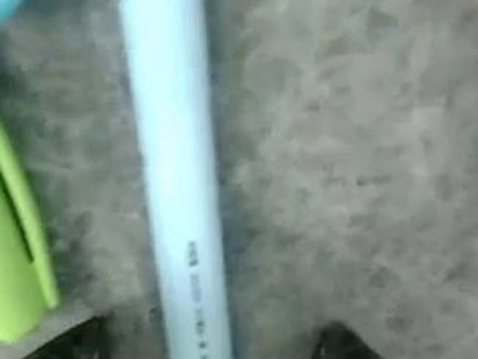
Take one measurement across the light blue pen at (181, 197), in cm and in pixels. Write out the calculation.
True size ≈ 1.1 cm
Edges: (147, 201), (217, 194)
Apparent size = √((217 - 147)² + (201 - 194)²) = 70 px
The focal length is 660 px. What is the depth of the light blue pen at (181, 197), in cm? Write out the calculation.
Depth = focal length · true size / apparent size = 660 · 1.1 / 70 = 10.4 cm
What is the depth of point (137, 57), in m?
0.09
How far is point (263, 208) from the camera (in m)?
0.11
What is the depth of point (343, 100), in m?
0.10
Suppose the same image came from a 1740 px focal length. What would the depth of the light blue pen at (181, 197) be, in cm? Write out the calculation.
Depth = focal length · true size / apparent size = 1740 · 1.1 / 70 = 27.3 cm
